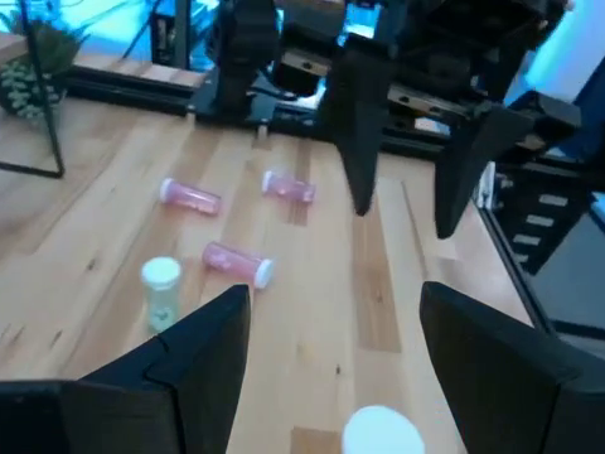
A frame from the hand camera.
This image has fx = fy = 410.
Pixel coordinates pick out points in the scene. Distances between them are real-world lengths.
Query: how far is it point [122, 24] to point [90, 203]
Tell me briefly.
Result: Just about 135.1 inches.
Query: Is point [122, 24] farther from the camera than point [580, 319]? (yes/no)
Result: yes
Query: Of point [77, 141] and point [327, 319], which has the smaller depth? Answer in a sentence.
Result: That would be point [327, 319].
